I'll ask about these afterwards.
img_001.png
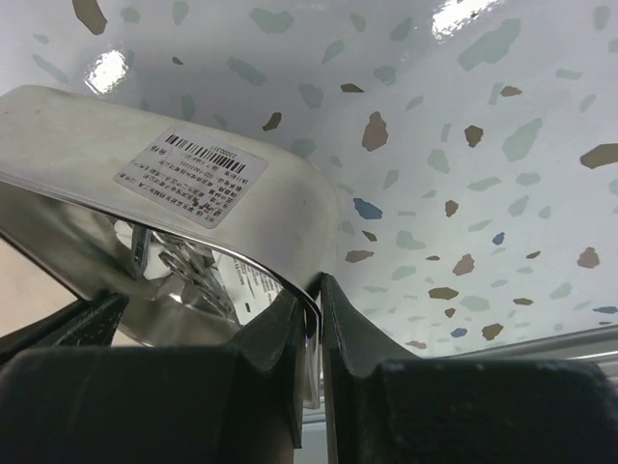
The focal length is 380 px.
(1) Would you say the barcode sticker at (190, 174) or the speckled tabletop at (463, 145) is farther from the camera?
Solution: the speckled tabletop
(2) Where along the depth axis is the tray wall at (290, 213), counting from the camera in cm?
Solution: 13.3 cm
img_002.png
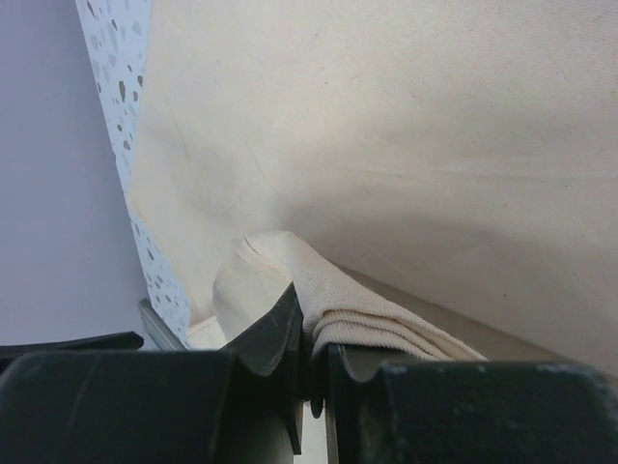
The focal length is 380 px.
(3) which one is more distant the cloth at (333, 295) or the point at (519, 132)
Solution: the point at (519, 132)
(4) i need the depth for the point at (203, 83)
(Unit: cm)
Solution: 26.3 cm
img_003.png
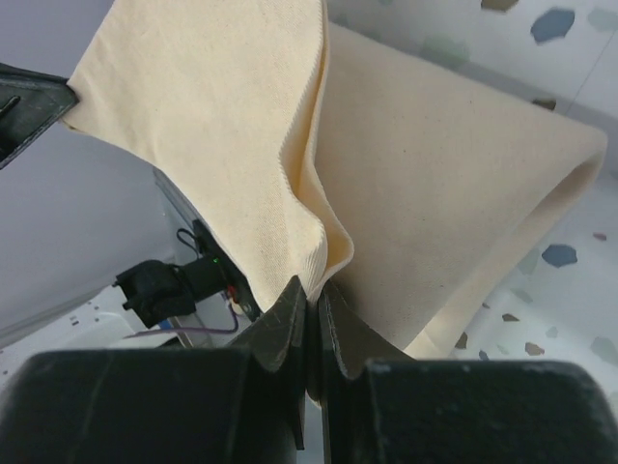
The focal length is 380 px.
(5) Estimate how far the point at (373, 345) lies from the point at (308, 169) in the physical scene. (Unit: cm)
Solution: 7.4 cm
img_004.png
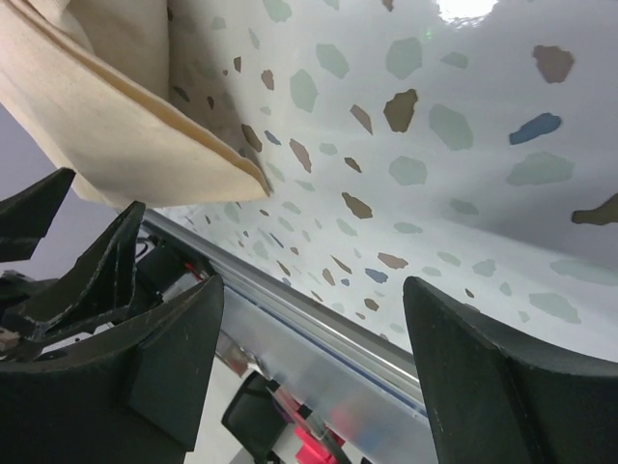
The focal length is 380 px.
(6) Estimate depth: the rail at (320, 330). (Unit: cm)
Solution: 40.2 cm
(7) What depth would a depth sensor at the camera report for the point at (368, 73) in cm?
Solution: 13.9 cm
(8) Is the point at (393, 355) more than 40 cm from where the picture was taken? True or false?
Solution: false
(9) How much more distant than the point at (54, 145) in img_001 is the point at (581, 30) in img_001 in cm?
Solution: 2.3 cm
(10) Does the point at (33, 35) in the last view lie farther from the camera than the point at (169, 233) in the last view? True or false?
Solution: false
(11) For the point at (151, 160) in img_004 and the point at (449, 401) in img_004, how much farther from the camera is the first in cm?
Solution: 13.2 cm
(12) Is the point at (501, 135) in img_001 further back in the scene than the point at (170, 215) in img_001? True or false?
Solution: true
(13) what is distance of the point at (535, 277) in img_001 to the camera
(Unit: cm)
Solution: 25.8 cm
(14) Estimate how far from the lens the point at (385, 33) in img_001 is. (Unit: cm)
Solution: 16.1 cm
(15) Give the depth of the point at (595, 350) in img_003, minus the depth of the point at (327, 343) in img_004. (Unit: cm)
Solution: -23.1 cm
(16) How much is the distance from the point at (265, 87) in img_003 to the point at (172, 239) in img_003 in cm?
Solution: 75.7 cm
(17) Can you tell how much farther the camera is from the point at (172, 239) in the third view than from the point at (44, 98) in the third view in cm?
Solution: 61.3 cm
